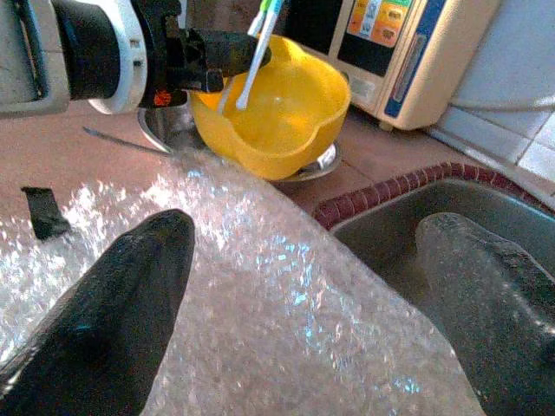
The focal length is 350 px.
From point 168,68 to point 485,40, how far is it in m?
0.43

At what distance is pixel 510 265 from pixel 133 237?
78 mm

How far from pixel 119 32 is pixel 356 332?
0.17m

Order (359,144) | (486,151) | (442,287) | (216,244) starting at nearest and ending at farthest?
1. (442,287)
2. (216,244)
3. (359,144)
4. (486,151)

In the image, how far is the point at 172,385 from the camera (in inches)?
4.48

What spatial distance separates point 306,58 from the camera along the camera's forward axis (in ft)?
0.85

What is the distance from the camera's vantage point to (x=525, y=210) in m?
0.37

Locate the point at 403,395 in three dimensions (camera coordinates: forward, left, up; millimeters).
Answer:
(119, -44, -67)

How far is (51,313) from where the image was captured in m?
0.06

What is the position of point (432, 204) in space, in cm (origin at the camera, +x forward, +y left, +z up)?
(39.2, -17.7, -0.5)

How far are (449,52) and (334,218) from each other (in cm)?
23.5

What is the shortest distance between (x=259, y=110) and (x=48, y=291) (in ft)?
0.62

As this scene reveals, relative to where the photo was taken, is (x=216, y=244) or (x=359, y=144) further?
(x=359, y=144)

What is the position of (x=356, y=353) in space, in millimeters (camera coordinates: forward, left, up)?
(129, -30, -57)

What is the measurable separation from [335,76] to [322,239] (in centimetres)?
13.4

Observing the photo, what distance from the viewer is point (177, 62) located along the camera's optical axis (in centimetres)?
19.4

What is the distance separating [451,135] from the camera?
484 millimetres

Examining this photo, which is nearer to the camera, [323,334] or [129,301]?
[129,301]

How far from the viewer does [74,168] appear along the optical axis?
235 millimetres

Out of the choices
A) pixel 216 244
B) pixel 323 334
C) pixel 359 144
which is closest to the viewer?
pixel 323 334

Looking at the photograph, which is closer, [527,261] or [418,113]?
[527,261]

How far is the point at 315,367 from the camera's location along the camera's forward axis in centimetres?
12.4

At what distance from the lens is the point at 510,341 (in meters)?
0.06
